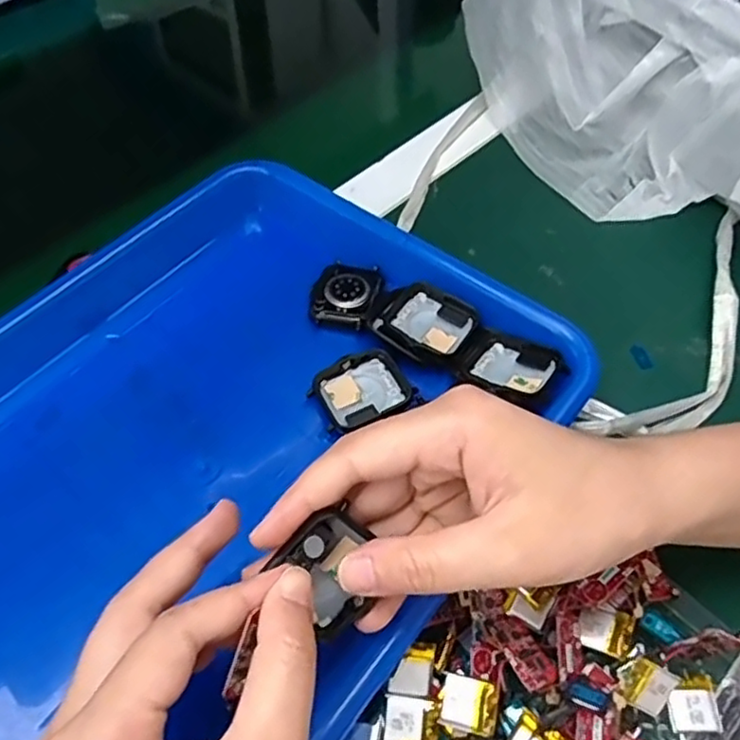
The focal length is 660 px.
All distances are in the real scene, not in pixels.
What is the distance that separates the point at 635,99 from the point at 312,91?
166.3 cm

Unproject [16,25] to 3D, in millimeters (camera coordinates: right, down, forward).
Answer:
(-339, -330, 639)

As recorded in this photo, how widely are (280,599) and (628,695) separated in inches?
6.01

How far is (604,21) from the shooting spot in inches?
16.76

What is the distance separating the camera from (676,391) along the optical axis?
0.355 meters

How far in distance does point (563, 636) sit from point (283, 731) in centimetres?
13.4

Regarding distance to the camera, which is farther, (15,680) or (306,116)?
(306,116)

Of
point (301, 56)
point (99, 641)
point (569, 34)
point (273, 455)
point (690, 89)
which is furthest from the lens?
point (301, 56)

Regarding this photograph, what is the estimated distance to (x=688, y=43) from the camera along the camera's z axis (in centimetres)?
39.3

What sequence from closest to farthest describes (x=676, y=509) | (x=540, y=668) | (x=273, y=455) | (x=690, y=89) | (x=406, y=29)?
(x=676, y=509)
(x=540, y=668)
(x=273, y=455)
(x=690, y=89)
(x=406, y=29)

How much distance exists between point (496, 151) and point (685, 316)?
17.8 centimetres

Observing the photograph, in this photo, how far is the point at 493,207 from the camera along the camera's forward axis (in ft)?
1.464

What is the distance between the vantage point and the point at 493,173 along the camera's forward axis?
46.1cm

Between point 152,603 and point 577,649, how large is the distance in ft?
0.557

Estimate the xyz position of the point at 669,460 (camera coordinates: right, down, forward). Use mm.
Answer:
(106, 32, 233)

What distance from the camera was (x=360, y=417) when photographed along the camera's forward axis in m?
0.318

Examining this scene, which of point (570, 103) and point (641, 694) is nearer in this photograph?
point (641, 694)

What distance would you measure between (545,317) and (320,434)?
127 mm

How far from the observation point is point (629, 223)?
0.426 metres

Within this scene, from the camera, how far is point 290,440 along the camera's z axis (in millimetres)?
312

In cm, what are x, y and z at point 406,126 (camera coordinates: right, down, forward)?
(6.2, -41.3, 113.6)

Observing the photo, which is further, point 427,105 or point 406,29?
point 427,105

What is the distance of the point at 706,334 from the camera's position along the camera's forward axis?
369 millimetres
